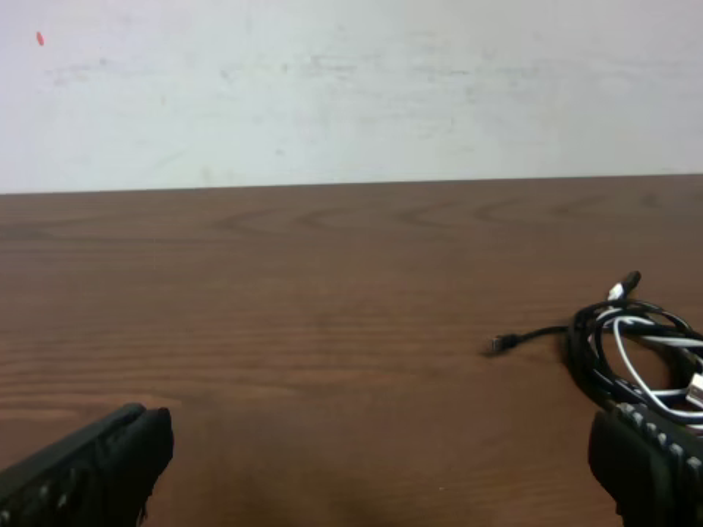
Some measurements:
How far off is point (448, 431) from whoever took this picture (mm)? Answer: 292 millimetres.
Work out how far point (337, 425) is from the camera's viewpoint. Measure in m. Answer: 0.297 metres.
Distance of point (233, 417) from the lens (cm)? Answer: 30.2 centimetres.
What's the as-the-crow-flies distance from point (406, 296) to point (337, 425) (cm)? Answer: 14.8 centimetres.
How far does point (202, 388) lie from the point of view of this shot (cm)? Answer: 32.2 centimetres.
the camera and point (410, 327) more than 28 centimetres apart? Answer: Yes.
